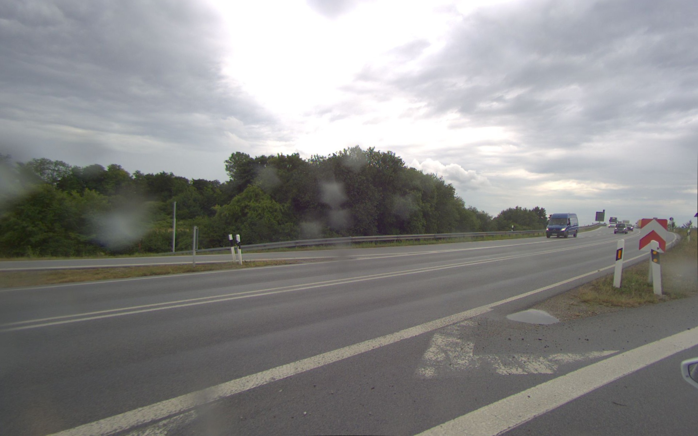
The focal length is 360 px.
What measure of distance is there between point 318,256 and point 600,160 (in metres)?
10.0

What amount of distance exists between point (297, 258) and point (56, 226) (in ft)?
89.4

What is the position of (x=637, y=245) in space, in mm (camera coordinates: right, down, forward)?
(6875, 560, 8596)

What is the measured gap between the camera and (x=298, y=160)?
121 feet

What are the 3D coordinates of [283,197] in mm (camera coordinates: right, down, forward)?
(-6929, -2221, 36231)

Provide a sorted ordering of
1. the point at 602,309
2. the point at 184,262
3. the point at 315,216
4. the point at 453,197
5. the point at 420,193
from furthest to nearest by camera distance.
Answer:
the point at 453,197 > the point at 420,193 > the point at 315,216 > the point at 184,262 > the point at 602,309

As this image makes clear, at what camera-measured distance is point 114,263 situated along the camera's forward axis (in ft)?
38.8

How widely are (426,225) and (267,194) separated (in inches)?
836

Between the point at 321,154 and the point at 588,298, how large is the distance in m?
32.4

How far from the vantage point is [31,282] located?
8.66 metres

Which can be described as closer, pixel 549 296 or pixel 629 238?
pixel 549 296

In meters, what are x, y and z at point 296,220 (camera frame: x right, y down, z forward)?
(-5.36, -0.03, 34.74)

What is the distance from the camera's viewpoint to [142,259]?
13591 mm

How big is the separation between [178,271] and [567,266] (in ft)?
34.5

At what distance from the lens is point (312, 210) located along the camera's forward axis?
35.4m

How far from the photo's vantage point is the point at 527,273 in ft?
31.3

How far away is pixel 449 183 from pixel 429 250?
33.9 m

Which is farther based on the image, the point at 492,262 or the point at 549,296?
the point at 492,262

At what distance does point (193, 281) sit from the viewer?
8.72 metres

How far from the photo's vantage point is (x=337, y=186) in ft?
114

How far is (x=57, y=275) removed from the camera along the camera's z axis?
31.7ft

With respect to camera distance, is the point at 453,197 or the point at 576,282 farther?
the point at 453,197

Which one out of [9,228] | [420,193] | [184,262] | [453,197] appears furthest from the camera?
[453,197]
